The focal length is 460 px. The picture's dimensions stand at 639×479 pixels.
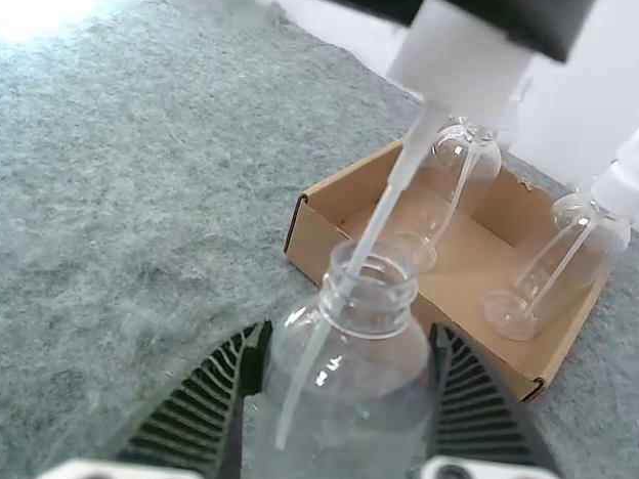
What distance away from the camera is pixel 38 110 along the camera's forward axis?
330 millimetres

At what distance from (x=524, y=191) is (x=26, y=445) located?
309mm

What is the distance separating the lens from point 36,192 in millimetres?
281

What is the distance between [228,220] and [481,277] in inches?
6.70

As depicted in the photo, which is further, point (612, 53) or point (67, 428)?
point (612, 53)

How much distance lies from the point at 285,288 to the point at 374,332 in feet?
0.543

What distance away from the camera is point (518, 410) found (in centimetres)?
9.1

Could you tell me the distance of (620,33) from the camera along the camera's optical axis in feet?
1.119

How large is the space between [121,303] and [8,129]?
166 millimetres

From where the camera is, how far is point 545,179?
422 mm

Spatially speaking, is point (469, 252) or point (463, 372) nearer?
point (463, 372)

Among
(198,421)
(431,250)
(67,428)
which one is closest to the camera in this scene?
(198,421)

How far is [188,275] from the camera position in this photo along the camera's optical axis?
0.263 metres

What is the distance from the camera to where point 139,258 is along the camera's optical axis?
265mm

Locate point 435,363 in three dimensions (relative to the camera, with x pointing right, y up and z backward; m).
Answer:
(0.029, -0.031, -0.116)

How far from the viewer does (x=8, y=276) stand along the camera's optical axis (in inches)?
9.53

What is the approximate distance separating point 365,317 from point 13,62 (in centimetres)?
38.7

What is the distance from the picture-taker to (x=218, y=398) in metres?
0.097

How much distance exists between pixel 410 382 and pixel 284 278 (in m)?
0.168

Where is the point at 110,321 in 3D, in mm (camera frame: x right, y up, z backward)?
(-106, -42, -235)

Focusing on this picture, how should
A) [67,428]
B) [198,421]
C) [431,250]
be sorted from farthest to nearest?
[431,250], [67,428], [198,421]

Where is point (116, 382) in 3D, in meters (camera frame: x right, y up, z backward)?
(-0.095, -0.067, -0.217)

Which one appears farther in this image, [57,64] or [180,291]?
[57,64]
